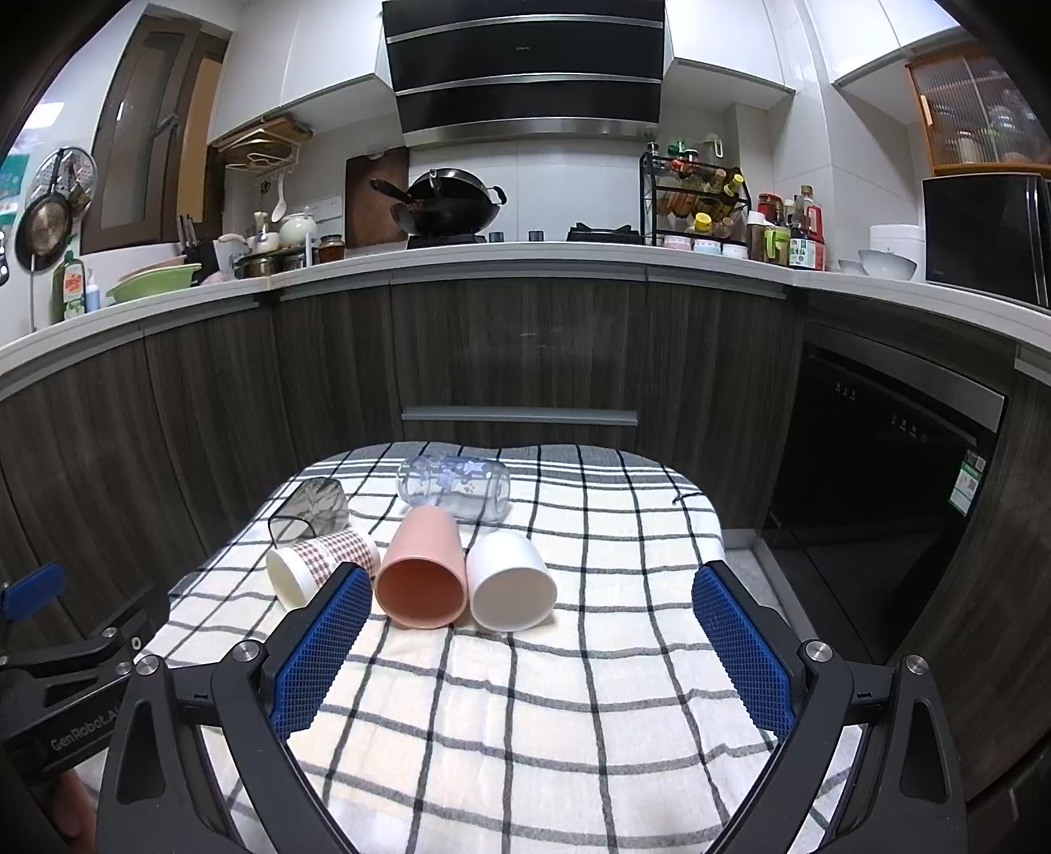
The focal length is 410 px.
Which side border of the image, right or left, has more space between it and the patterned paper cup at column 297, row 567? right
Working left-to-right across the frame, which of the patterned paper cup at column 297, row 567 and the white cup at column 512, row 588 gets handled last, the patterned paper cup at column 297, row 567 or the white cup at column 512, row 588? the white cup
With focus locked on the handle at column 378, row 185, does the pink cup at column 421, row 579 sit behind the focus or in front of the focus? in front of the focus
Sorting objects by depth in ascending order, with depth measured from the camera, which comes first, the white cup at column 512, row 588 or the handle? the white cup
